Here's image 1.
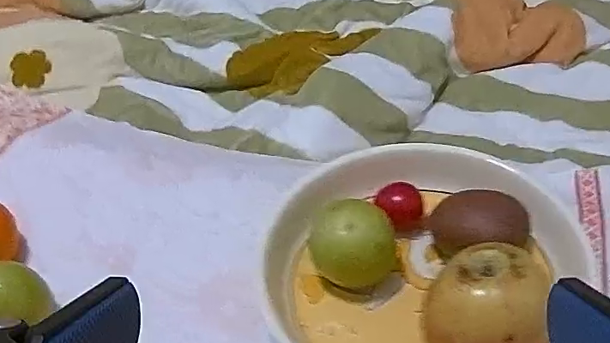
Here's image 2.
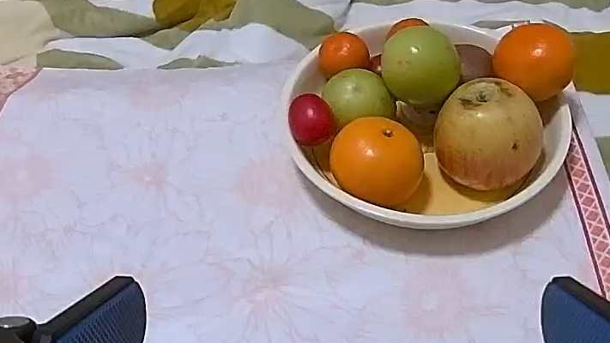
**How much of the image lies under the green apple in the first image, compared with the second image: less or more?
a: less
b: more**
a

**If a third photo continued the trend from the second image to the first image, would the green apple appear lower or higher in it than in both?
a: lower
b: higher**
a

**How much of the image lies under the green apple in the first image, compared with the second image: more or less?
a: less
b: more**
a

